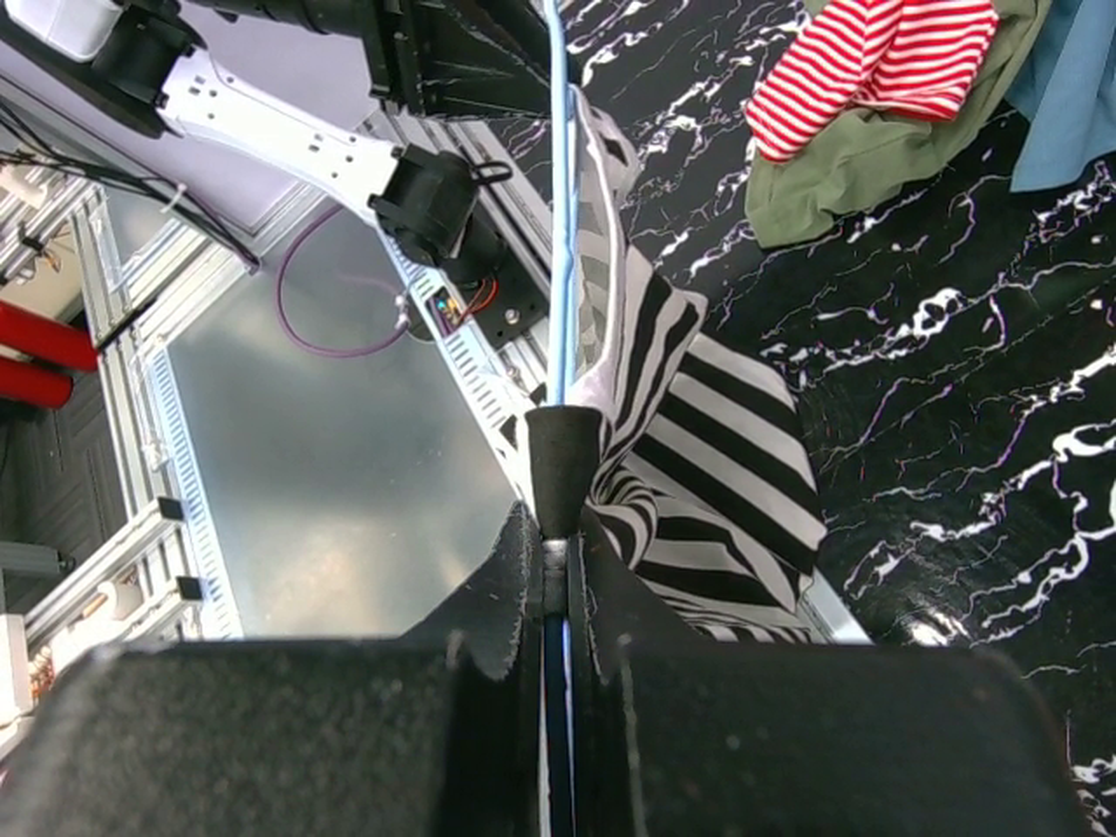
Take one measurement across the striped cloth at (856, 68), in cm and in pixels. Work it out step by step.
True size: about 18.0 cm
Opposite edges: (755, 94), (995, 33)
Apparent size = sqrt((995 - 755)^2 + (94 - 33)^2) = 248 px
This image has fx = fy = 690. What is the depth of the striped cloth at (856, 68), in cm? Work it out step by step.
Distance from the camera = focal length * true size / apparent size = 690 * 18.0 / 248 = 50.1 cm
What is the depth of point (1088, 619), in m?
0.41
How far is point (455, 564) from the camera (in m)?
0.61
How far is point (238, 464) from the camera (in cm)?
77.3
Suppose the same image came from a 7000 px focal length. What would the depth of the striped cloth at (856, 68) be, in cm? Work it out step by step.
Distance from the camera = focal length * true size / apparent size = 7000 * 18.0 / 248 = 508.1 cm
